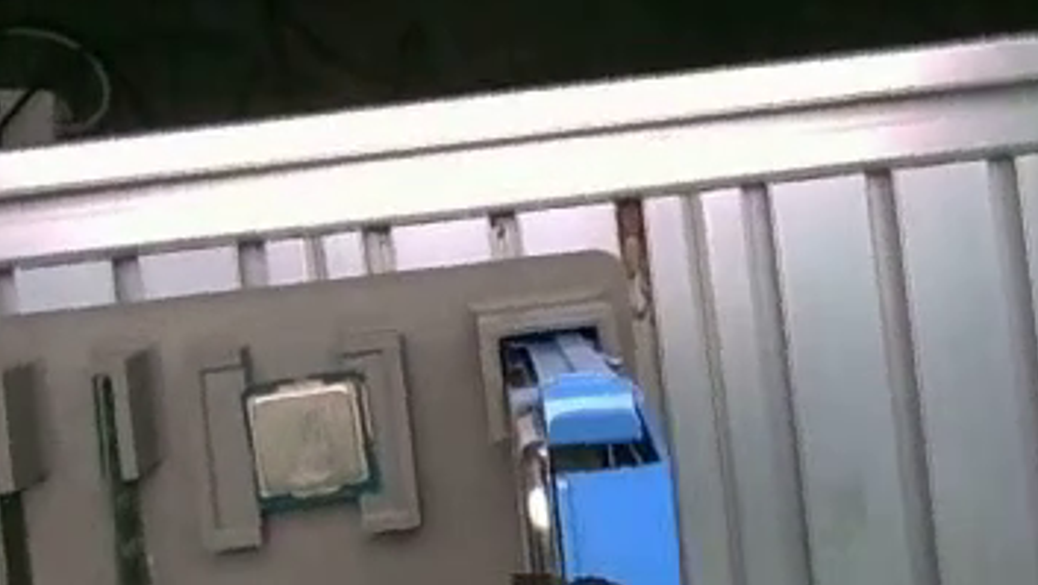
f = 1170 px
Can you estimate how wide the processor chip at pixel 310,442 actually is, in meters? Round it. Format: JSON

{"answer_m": 0.03}

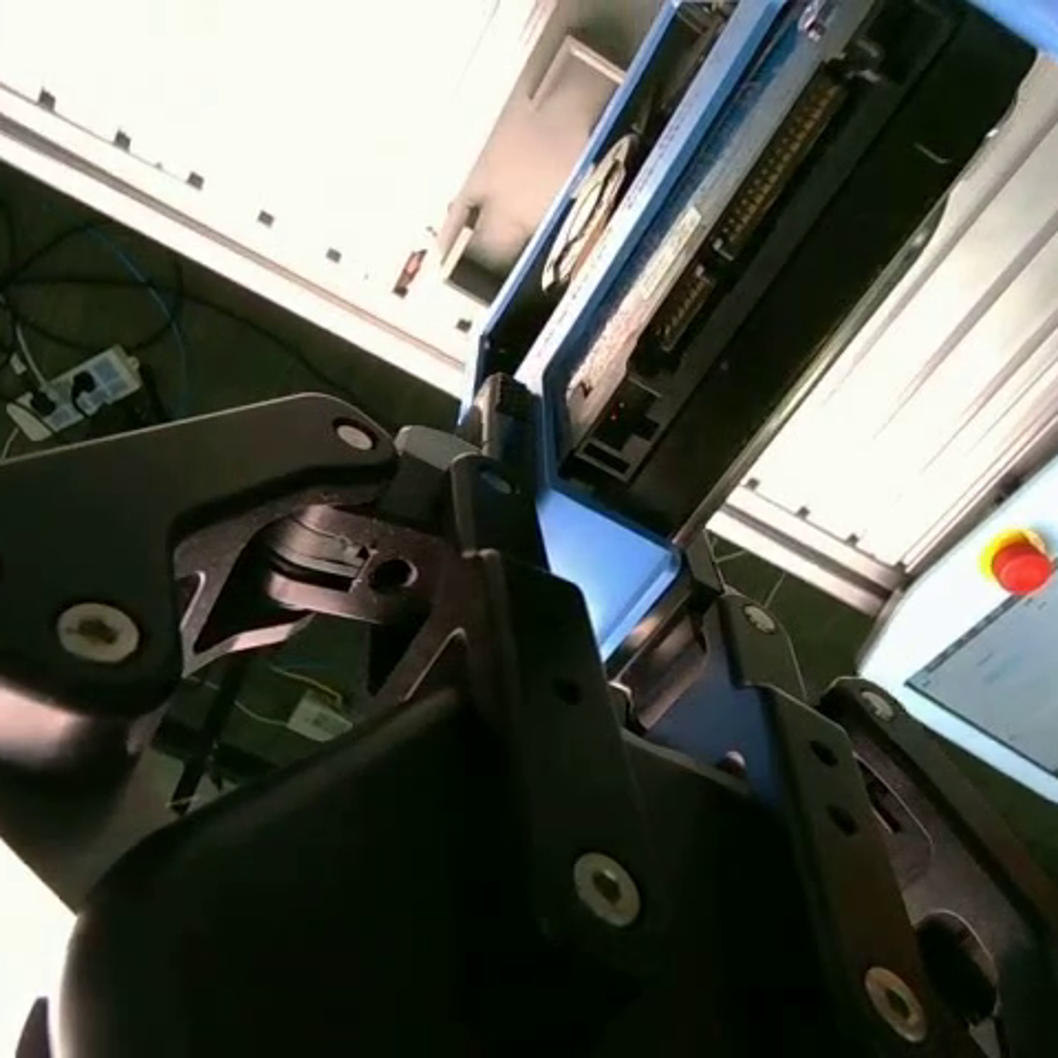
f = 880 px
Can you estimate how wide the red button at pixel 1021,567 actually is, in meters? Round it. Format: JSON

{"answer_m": 0.03}

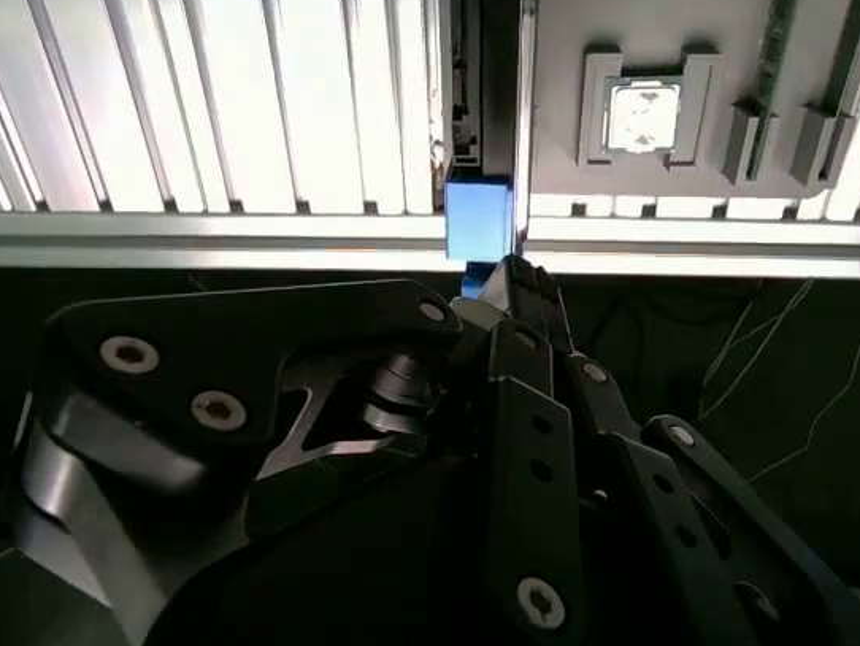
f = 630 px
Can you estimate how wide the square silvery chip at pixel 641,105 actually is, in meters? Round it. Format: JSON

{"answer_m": 0.03}

